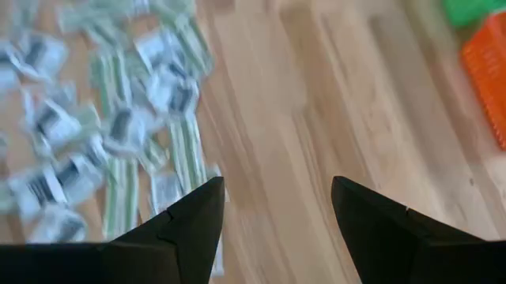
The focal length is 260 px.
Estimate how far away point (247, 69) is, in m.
0.292
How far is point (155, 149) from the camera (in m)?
0.284
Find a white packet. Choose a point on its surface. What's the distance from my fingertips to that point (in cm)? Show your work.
Where the fingertips would meet: pixel (282, 185), depth ~ 10.9 cm
White packet: pixel (62, 227), depth ~ 27.8 cm
Ahead = object depth - fingertip depth = 27.8 - 10.9 = 16.9 cm
Right of the fingertips ~ -22.4 cm
Down from the fingertips ~ 7.5 cm
Distance = sqrt(ahead**2 + right**2 + down**2) = sqrt(16.9**2 + (-22.4)**2 + 7.5**2) = 29.0 cm
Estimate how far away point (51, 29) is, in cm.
30.2
